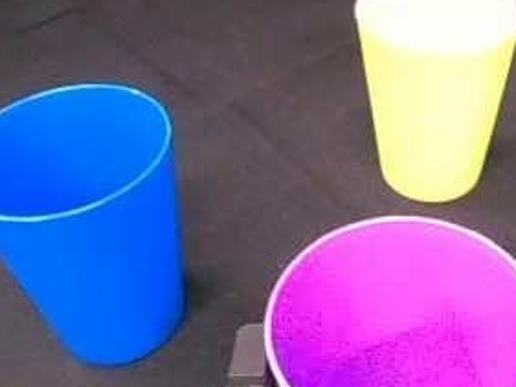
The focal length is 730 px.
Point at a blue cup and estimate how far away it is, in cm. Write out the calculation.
Location: (63, 178)
Opposite edges: (21, 100), (181, 319)
Span in the image = sqrt((181 - 21)**2 + (319 - 100)**2) = 271 px
Actual span ~ 9.3 cm
Distance = focal length * actual span / span in the image = 730 * 9.3 / 271 = 25.1 cm
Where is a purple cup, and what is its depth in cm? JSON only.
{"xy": [406, 325], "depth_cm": 20.5}
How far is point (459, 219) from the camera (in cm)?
30.0
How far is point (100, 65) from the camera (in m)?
0.400
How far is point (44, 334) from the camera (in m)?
0.259
